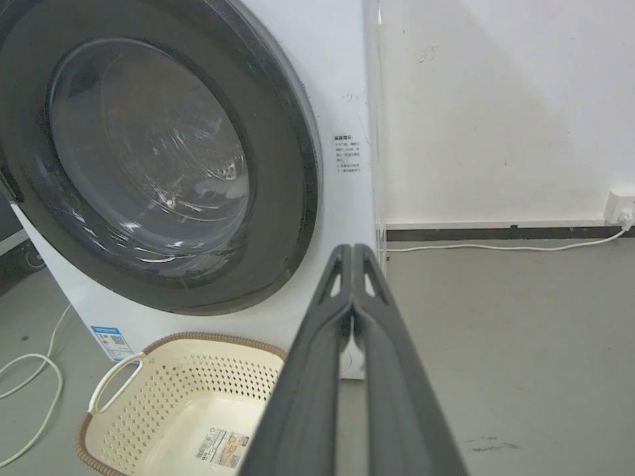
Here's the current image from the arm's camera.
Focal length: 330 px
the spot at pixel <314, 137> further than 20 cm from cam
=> Yes.
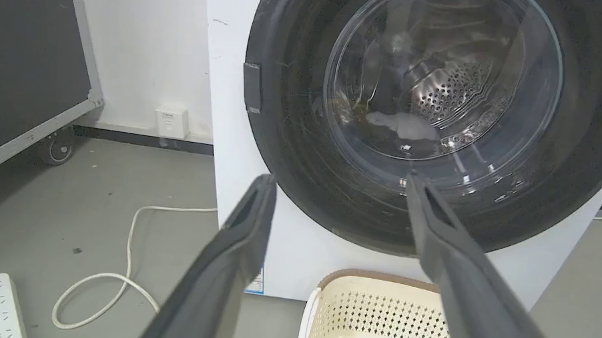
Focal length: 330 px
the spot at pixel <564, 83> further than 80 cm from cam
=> No.
